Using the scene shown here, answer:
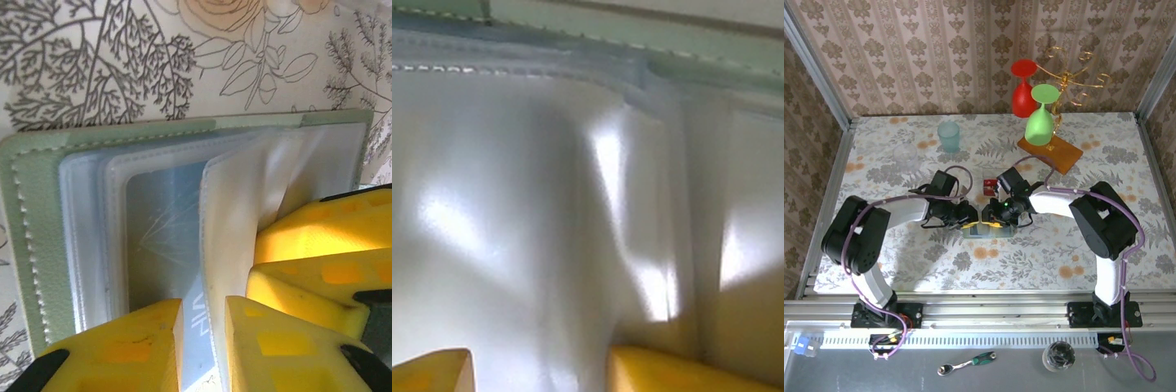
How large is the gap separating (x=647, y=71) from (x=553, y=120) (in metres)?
0.013

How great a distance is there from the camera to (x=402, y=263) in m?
0.104

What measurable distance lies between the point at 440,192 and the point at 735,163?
4.4cm

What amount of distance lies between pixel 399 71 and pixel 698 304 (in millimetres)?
52

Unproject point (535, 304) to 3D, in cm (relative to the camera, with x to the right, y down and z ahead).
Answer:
(-0.8, 1.6, 9.5)

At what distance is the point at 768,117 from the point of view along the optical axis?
0.224 feet

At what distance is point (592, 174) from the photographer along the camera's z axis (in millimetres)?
81

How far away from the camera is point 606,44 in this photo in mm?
77

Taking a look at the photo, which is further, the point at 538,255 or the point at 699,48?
the point at 538,255

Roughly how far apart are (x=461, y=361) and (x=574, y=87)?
3.9 cm

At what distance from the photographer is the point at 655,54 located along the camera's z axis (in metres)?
0.073

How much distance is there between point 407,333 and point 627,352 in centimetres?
4.3

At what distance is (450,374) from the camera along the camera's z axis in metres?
0.082

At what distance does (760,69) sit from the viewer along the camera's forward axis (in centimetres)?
6.7

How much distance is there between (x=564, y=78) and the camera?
7.7 centimetres

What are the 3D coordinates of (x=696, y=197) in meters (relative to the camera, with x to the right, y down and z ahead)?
(0.013, 0.000, 0.077)

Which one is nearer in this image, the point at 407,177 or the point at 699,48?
the point at 699,48

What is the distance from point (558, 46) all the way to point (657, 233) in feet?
0.086

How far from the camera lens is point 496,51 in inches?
3.20

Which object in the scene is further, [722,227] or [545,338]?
[545,338]

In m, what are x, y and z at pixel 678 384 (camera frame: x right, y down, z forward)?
(0.011, 0.022, 0.080)
